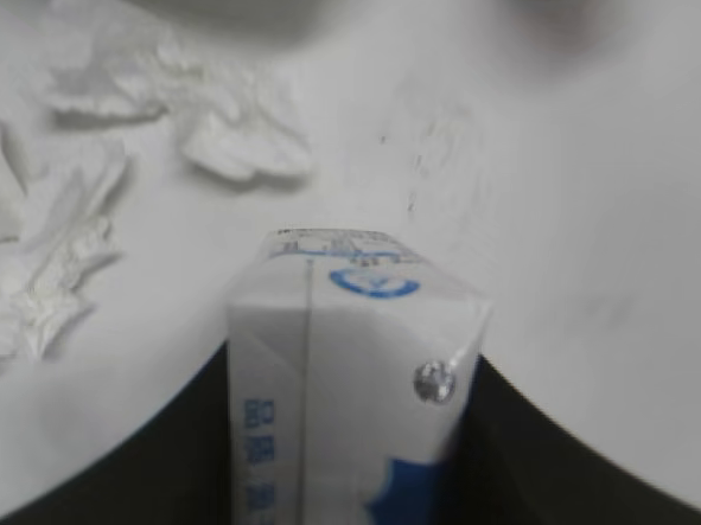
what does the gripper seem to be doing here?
it seems to be picking up or moving a carton over a white surface.

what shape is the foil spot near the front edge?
it's a small round circle.

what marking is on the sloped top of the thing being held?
a blue round logo

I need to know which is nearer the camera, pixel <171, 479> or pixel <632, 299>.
Pixel <171, 479>, by the look of it.

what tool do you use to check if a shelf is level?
a spirit level

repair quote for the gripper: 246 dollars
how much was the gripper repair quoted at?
the repair was quoted at 246 dollars.

